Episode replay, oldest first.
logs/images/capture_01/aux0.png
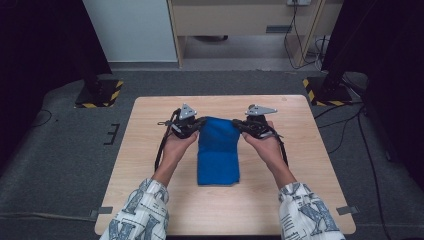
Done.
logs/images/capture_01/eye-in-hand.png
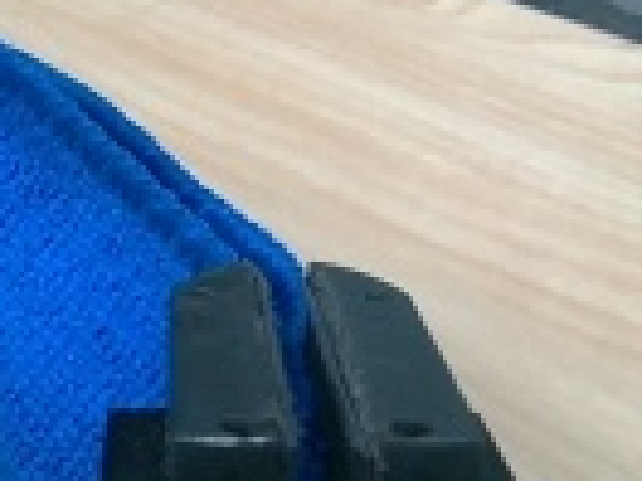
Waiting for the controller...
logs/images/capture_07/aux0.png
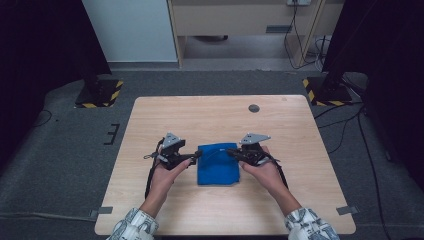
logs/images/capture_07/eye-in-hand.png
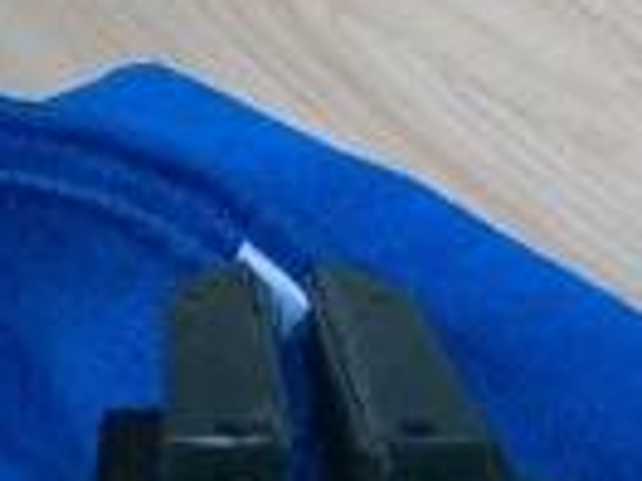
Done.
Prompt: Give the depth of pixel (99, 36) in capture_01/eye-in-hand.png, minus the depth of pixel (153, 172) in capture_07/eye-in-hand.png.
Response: 26.4 centimeters.

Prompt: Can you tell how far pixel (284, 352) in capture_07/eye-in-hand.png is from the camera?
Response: 10.2 centimeters.

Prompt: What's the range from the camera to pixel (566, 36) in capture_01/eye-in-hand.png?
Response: 38.6 centimeters.

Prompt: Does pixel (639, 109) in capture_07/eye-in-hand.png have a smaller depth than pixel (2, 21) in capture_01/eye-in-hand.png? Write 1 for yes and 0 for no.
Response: 1

